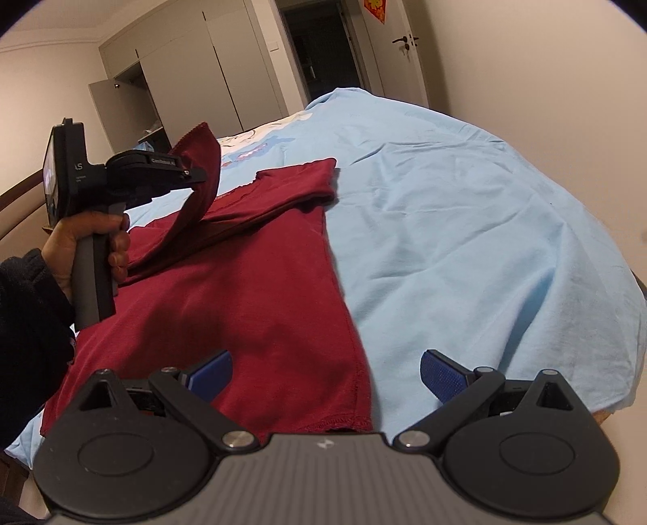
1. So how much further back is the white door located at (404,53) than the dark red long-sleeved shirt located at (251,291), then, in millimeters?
approx. 1491 mm
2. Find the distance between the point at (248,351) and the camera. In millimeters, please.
approx. 229 mm
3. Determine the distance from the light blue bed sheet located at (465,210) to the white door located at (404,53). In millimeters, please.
approx. 2284 mm
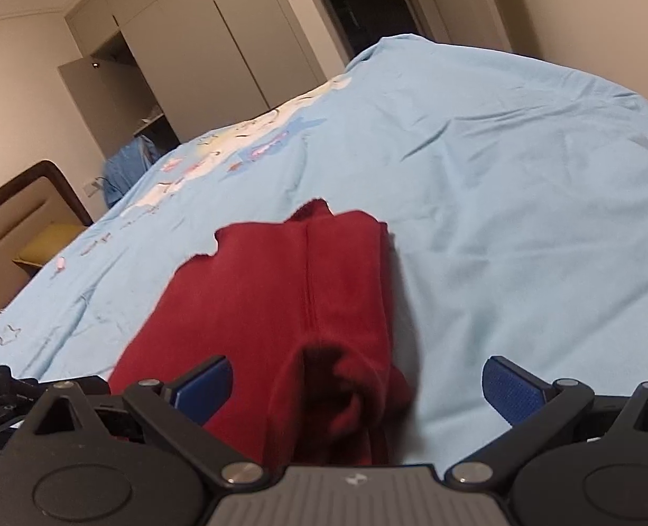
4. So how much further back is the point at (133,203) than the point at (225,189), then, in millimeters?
approx. 659 mm
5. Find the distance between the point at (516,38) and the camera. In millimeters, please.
approx. 2118 mm
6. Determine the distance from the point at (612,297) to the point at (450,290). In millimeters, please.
approx. 100 mm
